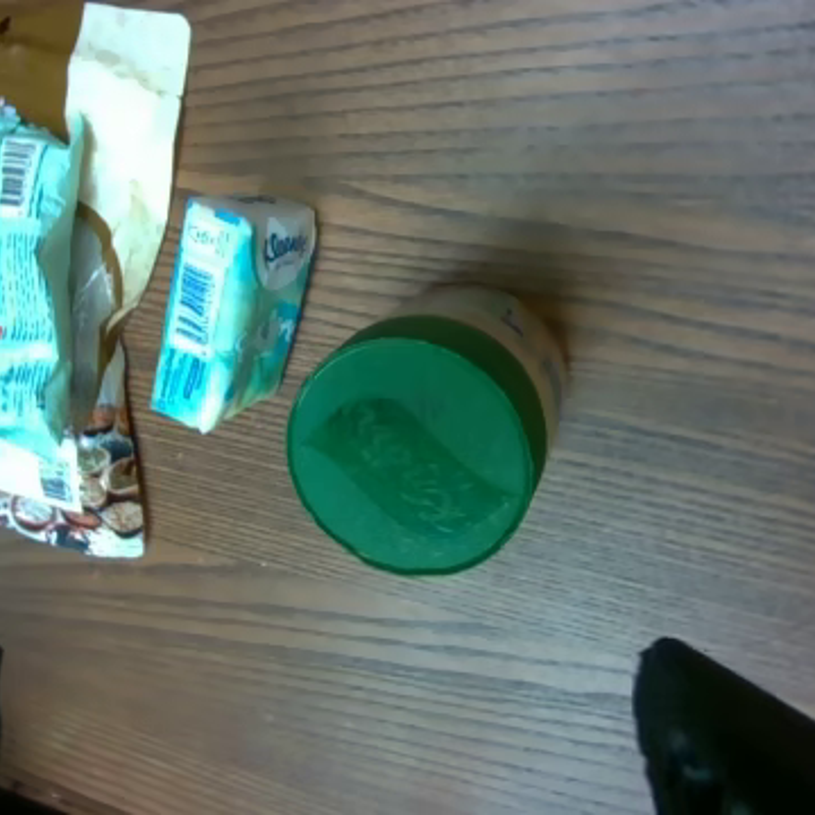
Which horizontal direction does the printed barcode at (16, 148) take toward the green-lidded jar at (424, 415) in this image, right or left? Right
Hey, if I nudge the gripper 50 cm forward, are the fingertips going to end up past the printed barcode at (16, 148)? (Y/N) Y
If the printed barcode at (16, 148) were pushed to the green-lidded jar at (424, 415), would it move closer to the viewer or farther from the viewer? Closer
